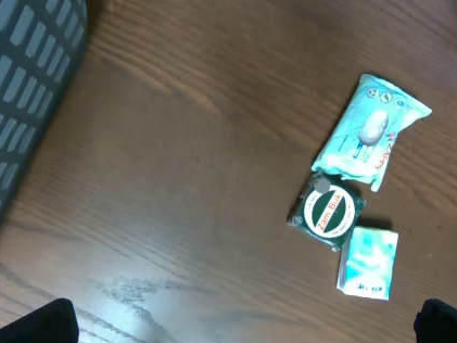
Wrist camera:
### I need the width of the green packet at 326,211. No need to be exact. Tell me briefly.
About 7 centimeters.

### what is distance of the green packet at 326,211 to the camera
No need to be exact. Tell me briefly.
The depth is 38 centimeters.

